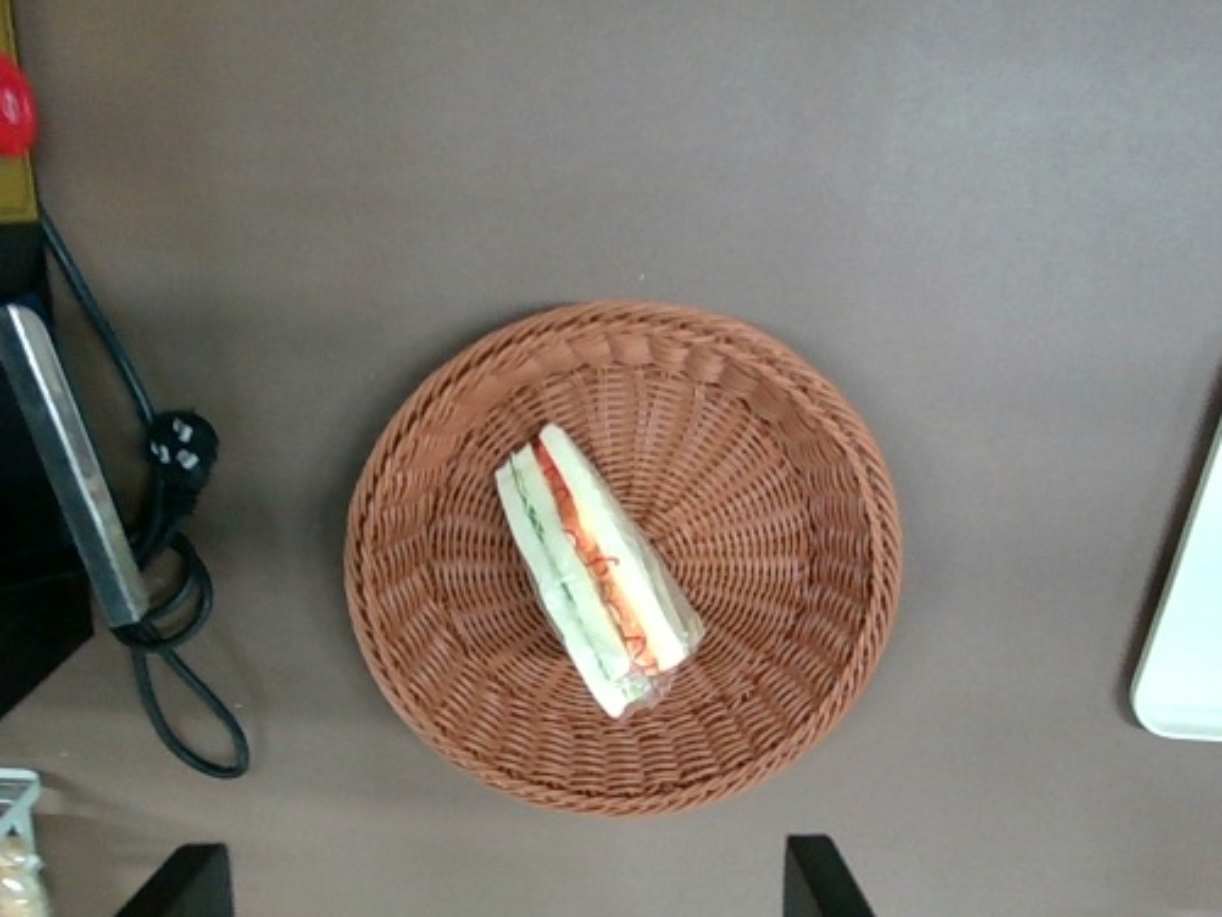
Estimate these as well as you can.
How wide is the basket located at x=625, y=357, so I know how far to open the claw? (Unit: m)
Looks like 0.293 m.

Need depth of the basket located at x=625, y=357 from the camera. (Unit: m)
That's 0.494 m.

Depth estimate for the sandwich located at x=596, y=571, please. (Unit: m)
Its depth is about 0.460 m.

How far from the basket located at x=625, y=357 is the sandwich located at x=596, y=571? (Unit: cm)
roughly 11.7 cm

